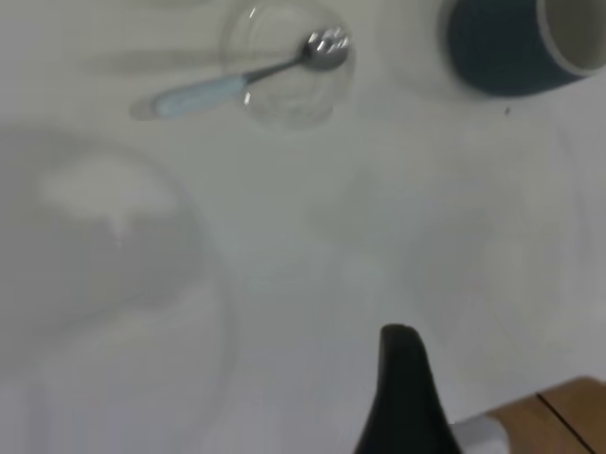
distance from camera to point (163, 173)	35.6 cm
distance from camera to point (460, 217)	45.7 cm
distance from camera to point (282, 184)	39.0 cm
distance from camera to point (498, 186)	47.0 cm
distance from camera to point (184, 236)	36.4 cm
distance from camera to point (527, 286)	49.4 cm
